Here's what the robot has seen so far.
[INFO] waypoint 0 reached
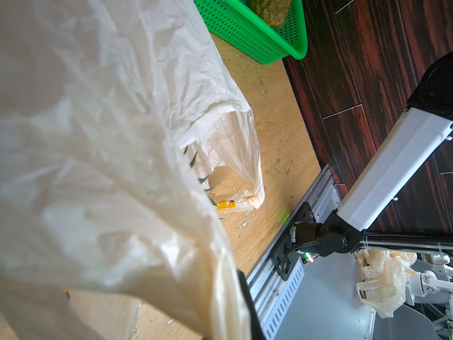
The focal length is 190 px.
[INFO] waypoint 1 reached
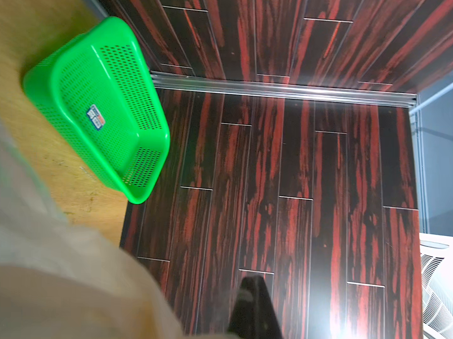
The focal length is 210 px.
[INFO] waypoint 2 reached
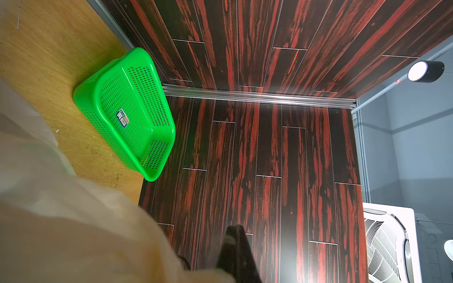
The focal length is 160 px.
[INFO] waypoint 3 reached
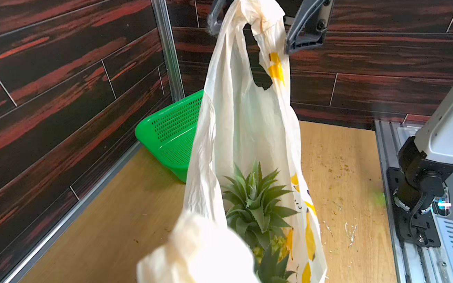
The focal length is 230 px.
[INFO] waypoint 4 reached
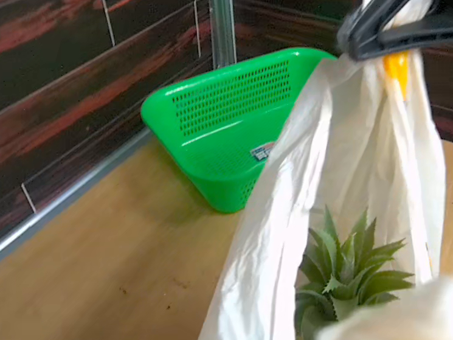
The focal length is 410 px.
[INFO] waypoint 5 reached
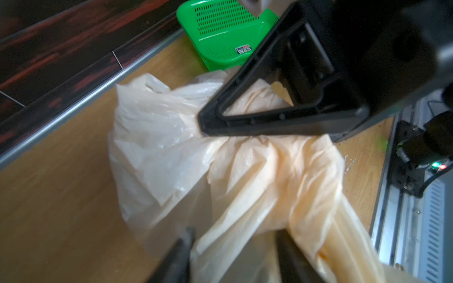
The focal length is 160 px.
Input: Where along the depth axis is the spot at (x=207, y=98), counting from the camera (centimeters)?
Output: Approximately 10.1 cm.
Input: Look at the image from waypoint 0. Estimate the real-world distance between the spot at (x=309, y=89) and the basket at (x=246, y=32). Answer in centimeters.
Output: Approximately 31.4 cm.
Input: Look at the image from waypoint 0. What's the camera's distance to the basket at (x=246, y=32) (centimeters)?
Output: Approximately 36.4 cm.
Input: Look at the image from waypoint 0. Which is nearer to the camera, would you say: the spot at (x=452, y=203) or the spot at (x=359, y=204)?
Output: The spot at (x=359, y=204).
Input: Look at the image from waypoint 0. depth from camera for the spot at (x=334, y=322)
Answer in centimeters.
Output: Approximately 51.0 cm.
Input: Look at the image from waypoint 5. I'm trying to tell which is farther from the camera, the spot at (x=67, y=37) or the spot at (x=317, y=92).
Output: The spot at (x=67, y=37).
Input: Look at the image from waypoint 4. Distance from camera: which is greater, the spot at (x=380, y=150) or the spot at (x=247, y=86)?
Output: The spot at (x=247, y=86).
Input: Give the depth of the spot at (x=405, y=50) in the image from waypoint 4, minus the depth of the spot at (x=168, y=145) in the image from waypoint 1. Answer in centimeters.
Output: -53.7 cm.
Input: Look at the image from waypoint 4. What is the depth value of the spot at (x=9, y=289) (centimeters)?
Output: Approximately 56.9 cm.
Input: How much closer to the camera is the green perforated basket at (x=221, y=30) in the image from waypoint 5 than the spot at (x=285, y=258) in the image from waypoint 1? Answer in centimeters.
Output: 12.3 cm.
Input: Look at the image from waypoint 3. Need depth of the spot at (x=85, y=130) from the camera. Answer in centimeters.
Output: Approximately 59.6 cm.
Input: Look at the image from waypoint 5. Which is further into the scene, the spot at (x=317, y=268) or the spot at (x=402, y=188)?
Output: The spot at (x=402, y=188).
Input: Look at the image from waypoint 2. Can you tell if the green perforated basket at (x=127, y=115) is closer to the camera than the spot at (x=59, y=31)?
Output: Nope.
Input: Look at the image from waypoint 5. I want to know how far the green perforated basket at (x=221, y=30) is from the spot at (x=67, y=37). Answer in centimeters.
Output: Approximately 39.8 cm.
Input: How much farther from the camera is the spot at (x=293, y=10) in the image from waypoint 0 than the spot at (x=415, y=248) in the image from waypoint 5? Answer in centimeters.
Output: 15.9 cm.
